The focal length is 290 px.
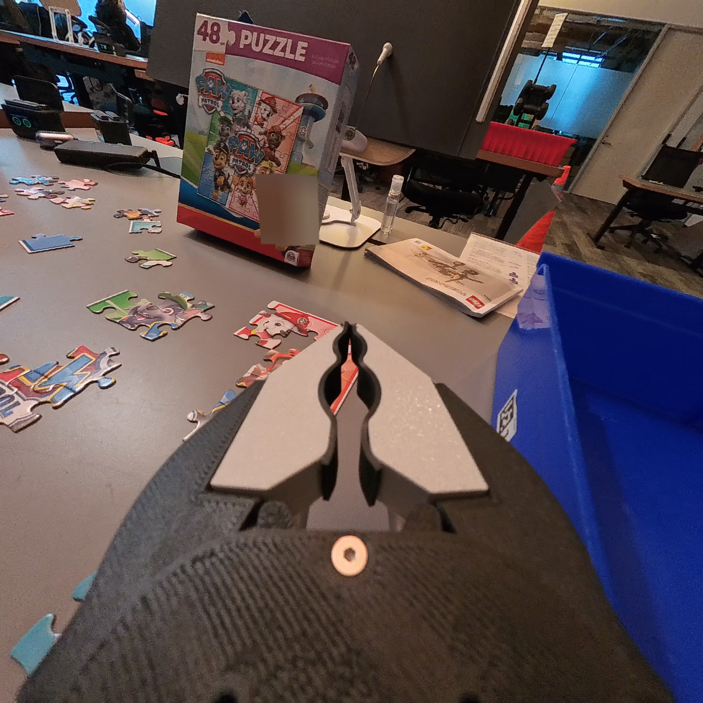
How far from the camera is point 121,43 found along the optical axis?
194.6cm

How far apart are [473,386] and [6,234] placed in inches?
20.17

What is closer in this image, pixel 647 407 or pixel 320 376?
pixel 320 376

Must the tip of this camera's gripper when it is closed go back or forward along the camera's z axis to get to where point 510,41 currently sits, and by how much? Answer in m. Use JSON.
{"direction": "forward", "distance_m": 0.132}

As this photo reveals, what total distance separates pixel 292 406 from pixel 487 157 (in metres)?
1.68

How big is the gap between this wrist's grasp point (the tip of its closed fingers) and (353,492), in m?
0.10

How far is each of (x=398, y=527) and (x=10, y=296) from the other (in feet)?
1.18

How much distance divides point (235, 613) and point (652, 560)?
9.95 inches

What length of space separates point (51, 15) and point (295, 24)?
2.84m

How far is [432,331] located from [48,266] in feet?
1.29

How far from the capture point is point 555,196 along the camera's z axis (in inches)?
75.20

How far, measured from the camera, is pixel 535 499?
6.2cm

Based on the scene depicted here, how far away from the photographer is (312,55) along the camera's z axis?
11.28 inches

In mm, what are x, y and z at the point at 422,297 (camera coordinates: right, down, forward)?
(90, -68, 373)

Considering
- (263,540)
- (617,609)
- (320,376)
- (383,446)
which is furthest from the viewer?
(617,609)

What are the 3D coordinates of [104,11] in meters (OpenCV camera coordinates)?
(-1.538, -2.113, 1.834)

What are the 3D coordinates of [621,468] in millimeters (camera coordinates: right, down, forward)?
(205, 88, 224)

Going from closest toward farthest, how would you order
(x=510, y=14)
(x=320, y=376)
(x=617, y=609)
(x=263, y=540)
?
1. (x=263, y=540)
2. (x=320, y=376)
3. (x=617, y=609)
4. (x=510, y=14)

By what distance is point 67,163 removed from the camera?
0.51m

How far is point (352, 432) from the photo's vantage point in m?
0.21

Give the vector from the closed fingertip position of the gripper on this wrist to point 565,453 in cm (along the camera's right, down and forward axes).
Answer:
(7.4, 5.0, -5.1)

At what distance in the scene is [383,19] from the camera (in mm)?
313

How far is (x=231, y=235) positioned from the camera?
1.183 ft

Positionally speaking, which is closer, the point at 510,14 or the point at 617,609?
the point at 617,609

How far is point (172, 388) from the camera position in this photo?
0.691 feet

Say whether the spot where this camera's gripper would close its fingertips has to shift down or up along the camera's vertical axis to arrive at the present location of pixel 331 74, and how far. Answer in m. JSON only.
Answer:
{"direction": "up", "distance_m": 0.254}
